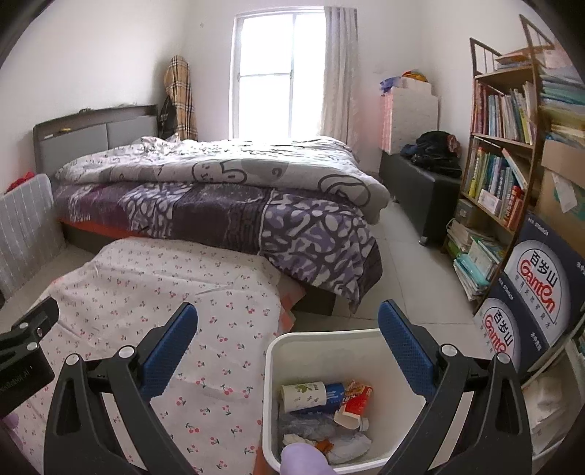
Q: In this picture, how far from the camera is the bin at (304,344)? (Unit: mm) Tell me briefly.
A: From the lens, the bin at (304,344) is about 328 mm away.
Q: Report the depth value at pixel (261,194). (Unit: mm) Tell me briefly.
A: In camera coordinates, pixel (261,194) has a depth of 610 mm.
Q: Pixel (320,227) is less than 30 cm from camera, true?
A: nope
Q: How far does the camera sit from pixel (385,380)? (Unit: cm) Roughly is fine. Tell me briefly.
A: The depth of pixel (385,380) is 33 cm.
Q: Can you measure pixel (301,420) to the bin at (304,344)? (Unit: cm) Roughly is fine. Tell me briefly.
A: The distance of pixel (301,420) from the bin at (304,344) is about 22 cm.
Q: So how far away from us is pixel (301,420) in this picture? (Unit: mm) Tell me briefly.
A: In camera coordinates, pixel (301,420) has a depth of 366 mm.
